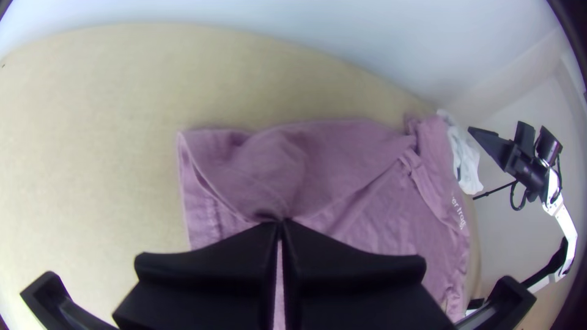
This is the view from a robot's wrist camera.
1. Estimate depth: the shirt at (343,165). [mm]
Approximately 214mm.
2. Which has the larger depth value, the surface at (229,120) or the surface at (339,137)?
The surface at (339,137) is deeper.
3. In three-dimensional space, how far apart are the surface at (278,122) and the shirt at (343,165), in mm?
81mm or so.
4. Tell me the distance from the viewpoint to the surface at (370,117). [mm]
Roughly 289mm from the viewpoint.
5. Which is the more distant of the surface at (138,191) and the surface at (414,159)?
The surface at (414,159) sits farther back.
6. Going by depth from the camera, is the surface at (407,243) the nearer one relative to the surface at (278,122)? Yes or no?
No.
